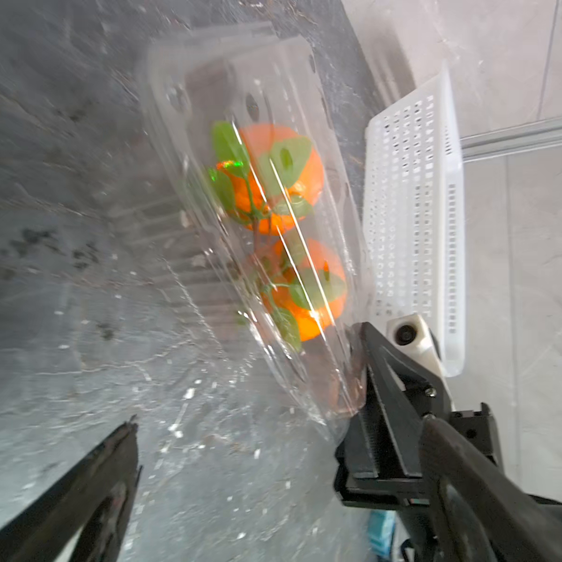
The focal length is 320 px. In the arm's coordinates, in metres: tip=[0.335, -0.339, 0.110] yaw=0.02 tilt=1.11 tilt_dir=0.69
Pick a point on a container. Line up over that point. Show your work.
Container: at (270, 218)
Going straight down, the gripper lands at: (110, 400)
Gap right in the image ≈ 0.038 m
Gap up in the image ≈ 0.080 m
Image right, in the arm's axes = (cos(yaw), sin(yaw)) = (cos(0.02), sin(0.02)) = (1.000, 0.020)
Image up, in the arm's axes = (-sin(yaw), cos(yaw)) = (-0.020, 1.000)
Move = gap right × image right + gap up × image up = 0.038 × (1.000, 0.020) + 0.080 × (-0.020, 1.000) = (0.036, 0.081) m
Goal = tip + move = (0.335, -0.339) + (0.036, 0.081) = (0.371, -0.258) m
Distance to move = √(0.036² + 0.081²) = 0.089 m
Lined up before the move (within 0.02 m)? 0.089 ≥ 0.02, so no
